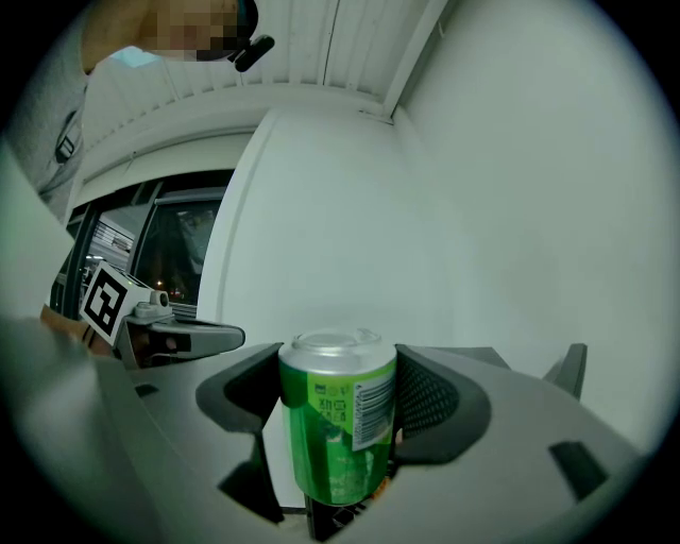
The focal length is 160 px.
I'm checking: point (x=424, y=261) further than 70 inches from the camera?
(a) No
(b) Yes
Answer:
a
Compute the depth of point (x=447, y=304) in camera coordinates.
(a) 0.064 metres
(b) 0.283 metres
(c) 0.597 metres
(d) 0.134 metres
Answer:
c
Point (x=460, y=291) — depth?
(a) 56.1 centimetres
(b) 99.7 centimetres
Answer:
a
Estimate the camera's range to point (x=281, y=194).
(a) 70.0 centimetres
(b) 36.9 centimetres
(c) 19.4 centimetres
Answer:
a
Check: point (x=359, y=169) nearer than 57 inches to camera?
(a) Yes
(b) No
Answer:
a
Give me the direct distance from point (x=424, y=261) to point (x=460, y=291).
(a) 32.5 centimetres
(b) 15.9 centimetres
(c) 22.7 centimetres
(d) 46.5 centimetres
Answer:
c
